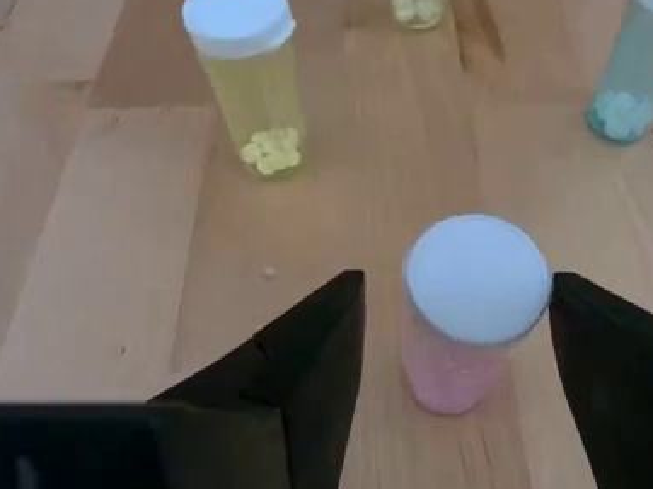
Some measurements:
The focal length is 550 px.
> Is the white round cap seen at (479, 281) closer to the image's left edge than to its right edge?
no
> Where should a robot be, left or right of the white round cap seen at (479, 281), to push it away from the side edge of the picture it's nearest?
right
